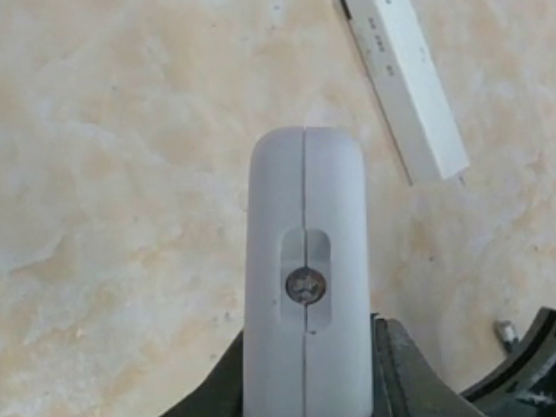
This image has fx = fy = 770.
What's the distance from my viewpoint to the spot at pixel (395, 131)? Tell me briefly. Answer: About 44 cm from the camera.
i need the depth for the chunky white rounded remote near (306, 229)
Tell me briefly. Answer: Its depth is about 10 cm.
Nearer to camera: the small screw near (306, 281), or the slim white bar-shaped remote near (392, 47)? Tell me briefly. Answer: It looks like the small screw is nearer.
